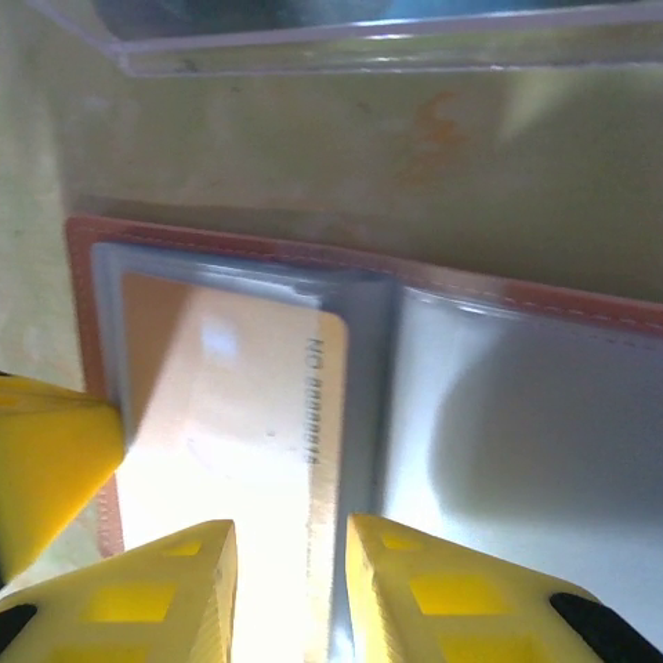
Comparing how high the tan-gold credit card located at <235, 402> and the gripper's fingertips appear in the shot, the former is higher.
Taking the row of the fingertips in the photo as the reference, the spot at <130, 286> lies above it.
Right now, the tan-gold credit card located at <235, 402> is 1 inch from the gripper tips.
